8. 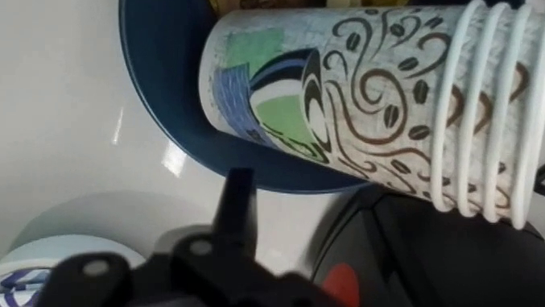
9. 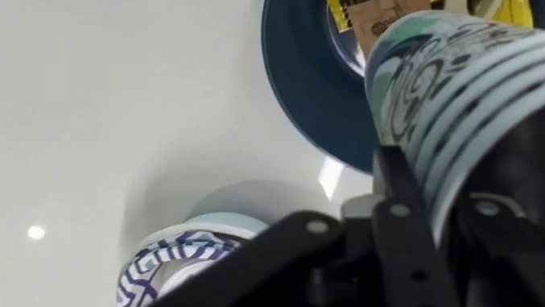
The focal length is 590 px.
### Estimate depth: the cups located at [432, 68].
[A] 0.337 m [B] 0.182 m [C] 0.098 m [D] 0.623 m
B

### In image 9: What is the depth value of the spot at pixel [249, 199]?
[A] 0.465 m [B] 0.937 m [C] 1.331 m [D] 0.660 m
A

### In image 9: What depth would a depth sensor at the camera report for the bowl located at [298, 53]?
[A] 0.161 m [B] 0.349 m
B

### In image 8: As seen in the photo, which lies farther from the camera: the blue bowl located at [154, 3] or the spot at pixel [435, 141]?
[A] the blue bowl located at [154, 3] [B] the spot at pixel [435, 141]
A

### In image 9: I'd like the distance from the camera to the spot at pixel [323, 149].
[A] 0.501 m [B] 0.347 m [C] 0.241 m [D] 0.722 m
B

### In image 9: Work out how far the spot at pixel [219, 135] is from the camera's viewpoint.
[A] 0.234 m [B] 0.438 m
B

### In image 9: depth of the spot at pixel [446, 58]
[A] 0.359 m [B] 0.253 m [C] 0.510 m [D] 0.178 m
D

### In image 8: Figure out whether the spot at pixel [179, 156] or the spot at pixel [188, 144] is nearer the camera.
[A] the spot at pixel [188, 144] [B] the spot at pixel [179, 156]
A

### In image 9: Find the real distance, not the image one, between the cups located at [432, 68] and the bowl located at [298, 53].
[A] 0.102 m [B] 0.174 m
B

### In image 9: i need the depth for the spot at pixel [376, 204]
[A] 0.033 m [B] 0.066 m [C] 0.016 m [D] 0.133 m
D

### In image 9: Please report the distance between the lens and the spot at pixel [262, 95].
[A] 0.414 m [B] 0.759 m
A

